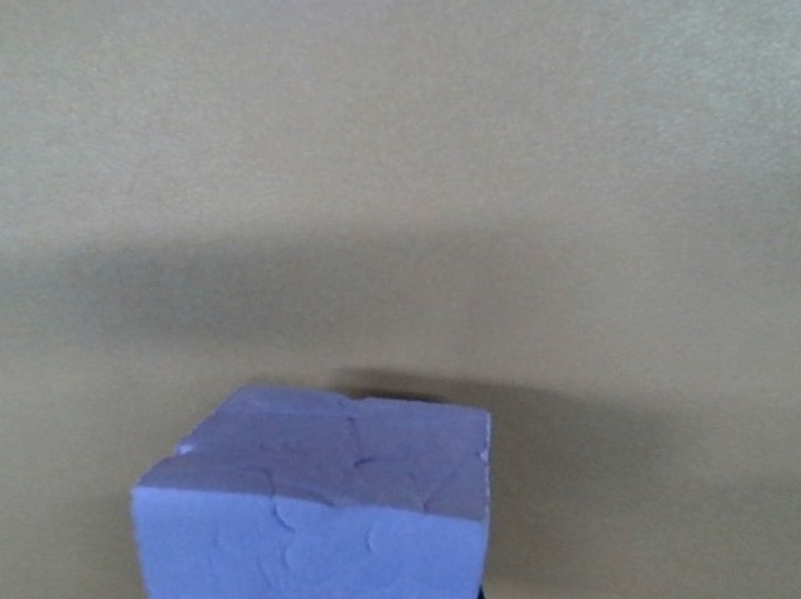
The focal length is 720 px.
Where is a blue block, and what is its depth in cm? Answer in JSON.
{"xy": [313, 525], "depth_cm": 11.8}
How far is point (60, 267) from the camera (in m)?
0.206
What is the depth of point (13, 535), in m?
0.233
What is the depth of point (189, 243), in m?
0.197
